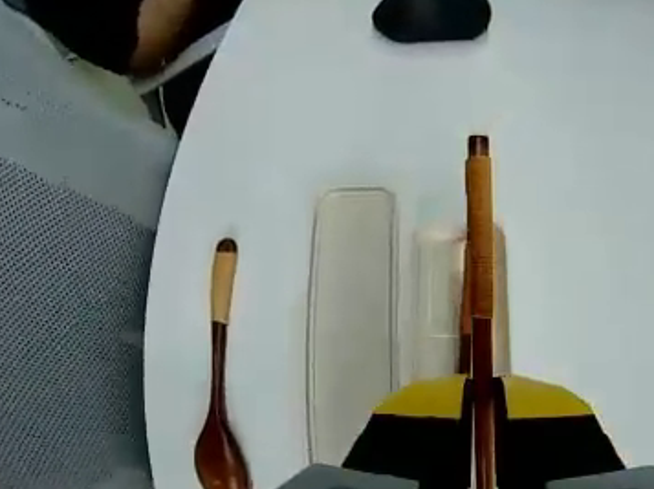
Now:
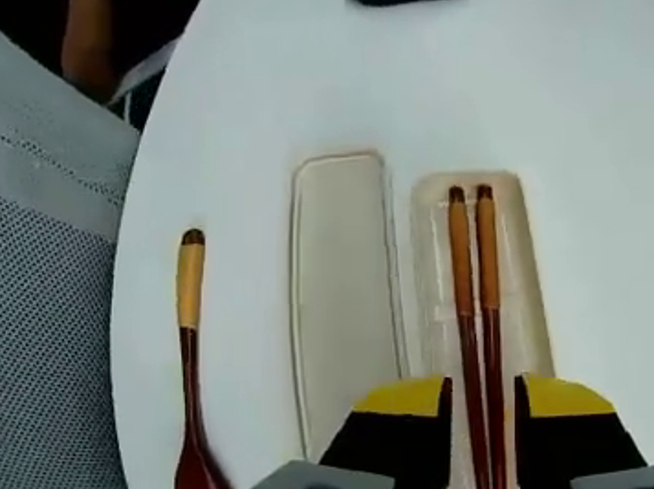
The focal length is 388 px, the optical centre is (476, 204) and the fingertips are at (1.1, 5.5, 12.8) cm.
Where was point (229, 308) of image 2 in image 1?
[256, 310]
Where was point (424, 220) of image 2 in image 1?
[423, 258]
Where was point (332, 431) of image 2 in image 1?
[351, 431]
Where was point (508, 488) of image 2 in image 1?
out of view
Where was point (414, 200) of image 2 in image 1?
[416, 240]
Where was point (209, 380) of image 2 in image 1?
[233, 367]
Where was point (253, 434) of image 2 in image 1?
[266, 418]
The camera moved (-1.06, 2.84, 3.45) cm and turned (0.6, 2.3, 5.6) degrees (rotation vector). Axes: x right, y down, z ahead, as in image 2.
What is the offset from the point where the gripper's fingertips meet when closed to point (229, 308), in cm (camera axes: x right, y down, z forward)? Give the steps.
Same point in image 1: (256, 310)
Lens distortion: too large to triangulate
Depth by eye ~ 16.4 cm
Right of the camera ~ -12.6 cm
Down from the camera ~ 5.3 cm
Offset = (right, down, depth) - fingertips = (-12.6, 5.3, 16.4) - (1.1, 5.5, 12.8) = (-13.7, -0.2, 3.6) cm
Between the fingers? no
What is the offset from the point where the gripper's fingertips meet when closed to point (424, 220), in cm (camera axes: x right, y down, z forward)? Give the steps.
Same point in image 1: (423, 258)
Lens distortion: small
Without the rotation = (423, 258) rotated by (-0.6, -2.3, -5.6) degrees = (413, 268)
Shift in y = 268 - 220 = 48 px
Pixels from centre = 268 - 204 = 64 px
Depth = (focal length * move down - pixels from centre * move ahead) / shift = (388 * 2.84 - 64 * 3.45) / 48 = (1101.92 - 220.8) / 48 = 881.12 / 48 = 18.4 cm
Right of the camera = (x - centre x) * depth / focal length = (424 - 476) * 18.4 / 388 = -2.5 cm
Down from the camera = (y - centre y) * depth / focal length = (220 - 204) * 18.4 / 388 = 0.8 cm
Offset = (right, down, depth) - fingertips = (-2.5, 0.8, 18.4) - (1.1, 5.5, 12.8) = (-3.6, -4.7, 5.6) cm
Between the fingers? no
